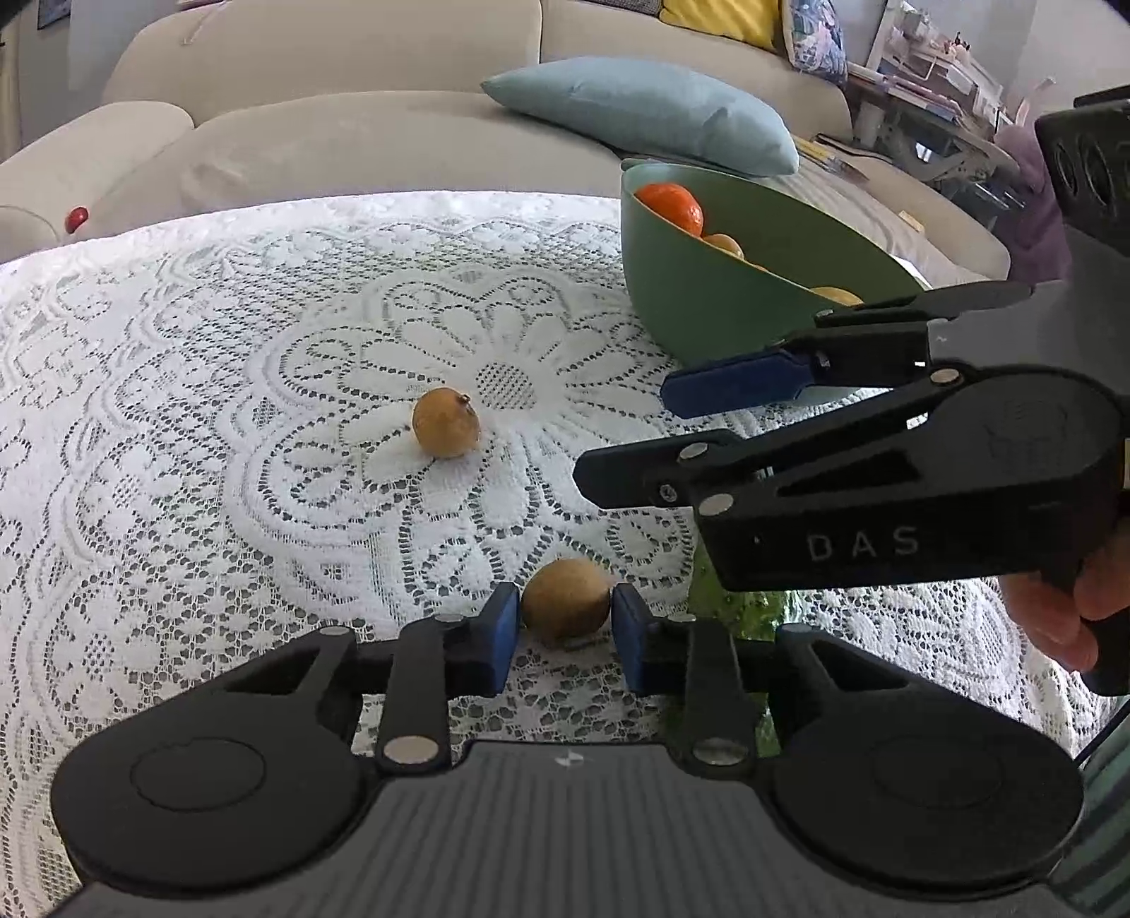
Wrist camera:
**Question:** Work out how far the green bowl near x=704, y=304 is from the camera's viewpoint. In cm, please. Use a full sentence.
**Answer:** Relative to the camera, the green bowl near x=704, y=304 sits at a depth of 22.8 centimeters.

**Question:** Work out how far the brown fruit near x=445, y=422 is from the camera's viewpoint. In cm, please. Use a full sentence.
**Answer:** Relative to the camera, the brown fruit near x=445, y=422 sits at a depth of 19.4 centimeters.

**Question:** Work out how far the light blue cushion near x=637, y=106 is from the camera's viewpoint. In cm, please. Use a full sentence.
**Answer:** Relative to the camera, the light blue cushion near x=637, y=106 sits at a depth of 58.5 centimeters.

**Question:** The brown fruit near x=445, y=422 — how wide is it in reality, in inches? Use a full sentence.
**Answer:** Width-wise, the brown fruit near x=445, y=422 comes in at 1.0 inches.

